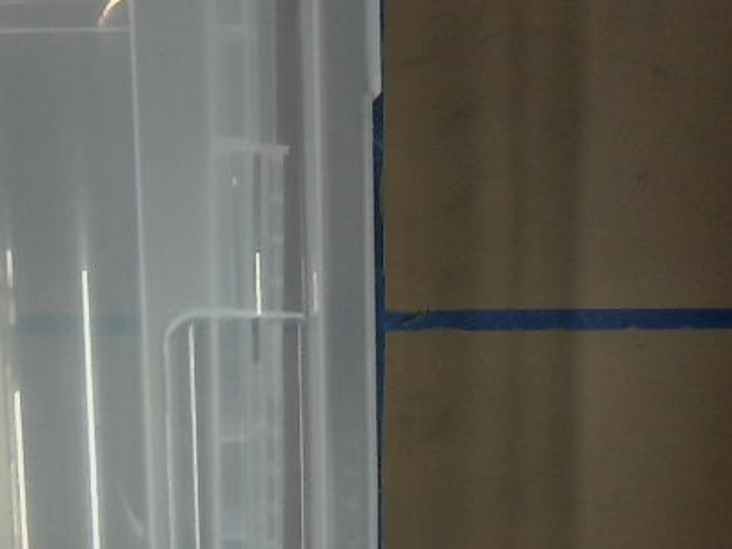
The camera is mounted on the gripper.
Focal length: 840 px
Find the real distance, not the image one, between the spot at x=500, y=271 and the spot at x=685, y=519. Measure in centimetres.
15.2 centimeters

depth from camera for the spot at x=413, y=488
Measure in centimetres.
40.7 centimeters

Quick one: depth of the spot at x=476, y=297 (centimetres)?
40.0 centimeters

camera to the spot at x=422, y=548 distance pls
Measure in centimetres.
41.1 centimeters

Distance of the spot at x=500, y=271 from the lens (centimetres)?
40.0 centimeters

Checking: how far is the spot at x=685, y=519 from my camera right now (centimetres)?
41.9 centimeters

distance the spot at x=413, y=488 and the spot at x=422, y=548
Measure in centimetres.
3.1 centimeters

